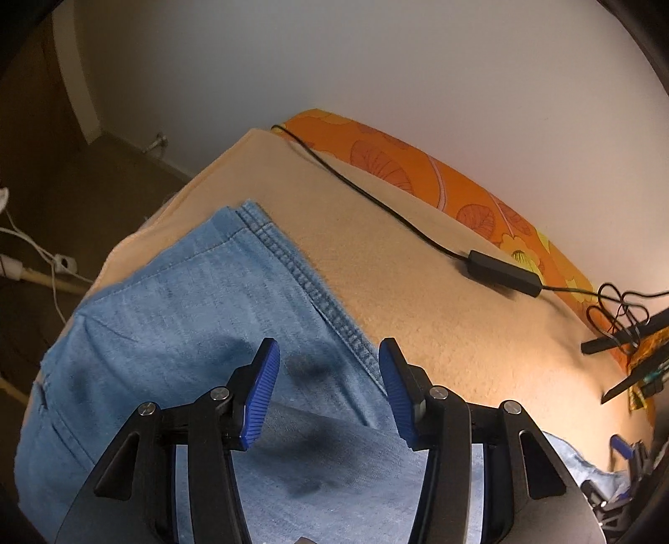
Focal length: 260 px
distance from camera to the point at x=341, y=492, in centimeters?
About 9.3 cm.
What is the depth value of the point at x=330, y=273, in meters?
0.161 m, roughly.
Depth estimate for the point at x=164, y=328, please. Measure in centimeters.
Roughly 11.6 cm.
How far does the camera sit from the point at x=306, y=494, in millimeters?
Close to 91 mm.
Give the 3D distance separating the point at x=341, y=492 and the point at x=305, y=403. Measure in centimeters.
Roughly 5.2 cm in a straight line.
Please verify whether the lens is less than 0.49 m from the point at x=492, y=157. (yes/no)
Yes.
